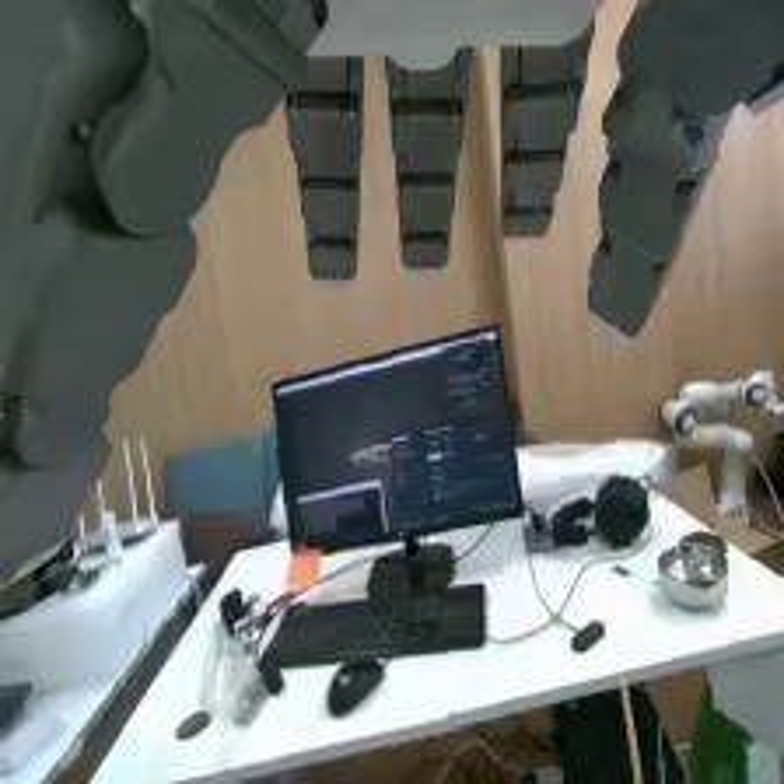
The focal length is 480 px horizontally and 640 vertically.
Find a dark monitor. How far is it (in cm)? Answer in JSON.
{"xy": [414, 442], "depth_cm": 108.8}
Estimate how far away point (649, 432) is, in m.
2.63
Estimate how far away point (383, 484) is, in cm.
109.7
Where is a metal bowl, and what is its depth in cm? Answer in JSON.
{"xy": [694, 572], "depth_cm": 81.7}
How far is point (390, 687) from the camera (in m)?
0.81
